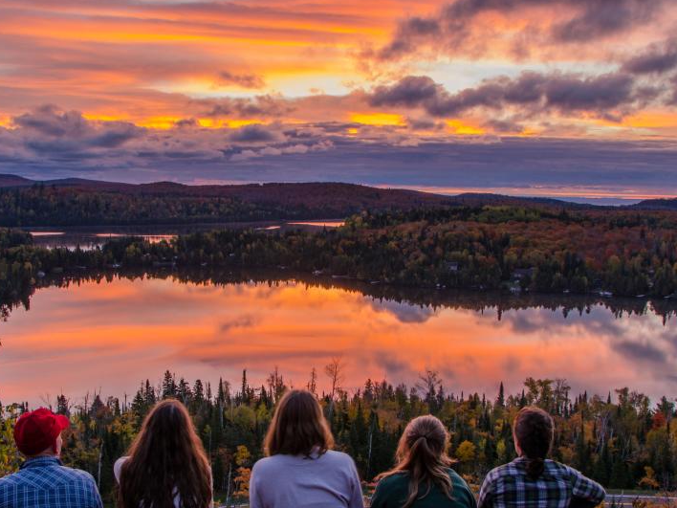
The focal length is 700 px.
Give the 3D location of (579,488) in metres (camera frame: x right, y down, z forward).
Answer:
(1.47, 1.44, 4.39)

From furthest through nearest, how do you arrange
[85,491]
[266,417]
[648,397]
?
1. [648,397]
2. [266,417]
3. [85,491]

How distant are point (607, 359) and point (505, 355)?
38.6 feet

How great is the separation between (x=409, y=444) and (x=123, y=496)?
5.60ft

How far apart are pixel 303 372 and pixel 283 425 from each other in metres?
59.0

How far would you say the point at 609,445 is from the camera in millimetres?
46085

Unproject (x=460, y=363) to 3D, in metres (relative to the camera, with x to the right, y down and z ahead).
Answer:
(11.89, 10.81, 69.58)

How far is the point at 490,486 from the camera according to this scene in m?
4.35

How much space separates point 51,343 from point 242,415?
1140 inches

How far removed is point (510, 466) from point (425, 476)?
69cm

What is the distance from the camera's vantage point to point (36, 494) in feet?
12.5

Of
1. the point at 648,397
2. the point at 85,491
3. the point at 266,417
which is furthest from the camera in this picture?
the point at 648,397

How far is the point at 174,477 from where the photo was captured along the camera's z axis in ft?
13.2

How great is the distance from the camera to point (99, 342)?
6844 centimetres

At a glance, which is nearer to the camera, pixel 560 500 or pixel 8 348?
pixel 560 500

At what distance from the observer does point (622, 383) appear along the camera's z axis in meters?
66.1

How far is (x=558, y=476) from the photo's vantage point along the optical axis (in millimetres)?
4286

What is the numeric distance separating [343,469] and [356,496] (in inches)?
9.0

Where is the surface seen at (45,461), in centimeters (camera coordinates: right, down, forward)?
(-171, 121, 392)

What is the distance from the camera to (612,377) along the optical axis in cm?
6803

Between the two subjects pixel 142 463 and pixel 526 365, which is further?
pixel 526 365

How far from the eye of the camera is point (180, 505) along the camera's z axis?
4096 mm

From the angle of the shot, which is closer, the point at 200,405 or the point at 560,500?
the point at 560,500
